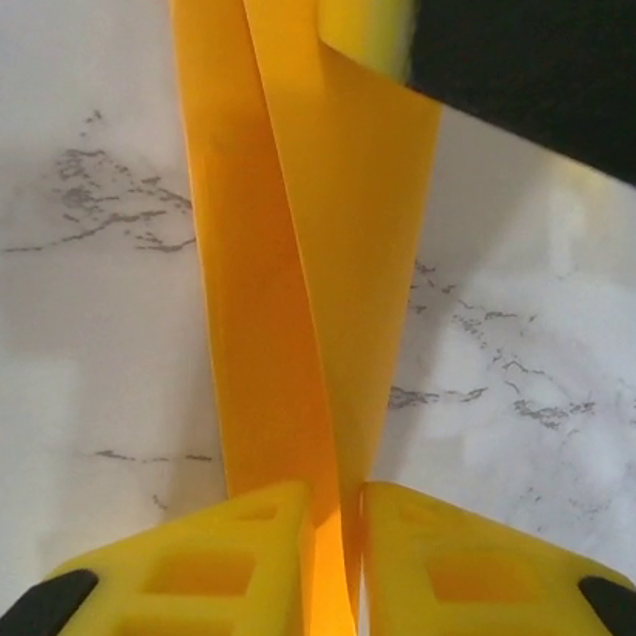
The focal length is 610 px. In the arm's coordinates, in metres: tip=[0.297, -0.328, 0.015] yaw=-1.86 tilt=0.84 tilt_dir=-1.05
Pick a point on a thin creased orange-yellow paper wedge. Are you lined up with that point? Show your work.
Thin creased orange-yellow paper wedge: at (309, 150)
Where the gripper would land if lowered straight down: (331, 510)
Offset right in the picture ≈ -0.010 m
Offset up in the picture ≈ 0.054 m
Picture right, in the arm's axes = (cos(yaw), sin(yaw)) = (cos(-1.86), sin(-1.86)) = (-0.285, -0.958)
Picture up, in the arm's axes = (-sin(yaw), cos(yaw)) = (0.958, -0.285)
Move = offset right · picture right + offset up · picture up = -0.010 · (-0.285, -0.958) + 0.054 · (0.958, -0.285) = (0.055, -0.006) m
Target = tip + move = (0.297, -0.328) + (0.055, -0.006) = (0.352, -0.334) m
Length of the move = √(0.055² + (-0.006)²) = 0.055 m
Lined up (within 0.02 m)? 0.055 ≥ 0.02, so no
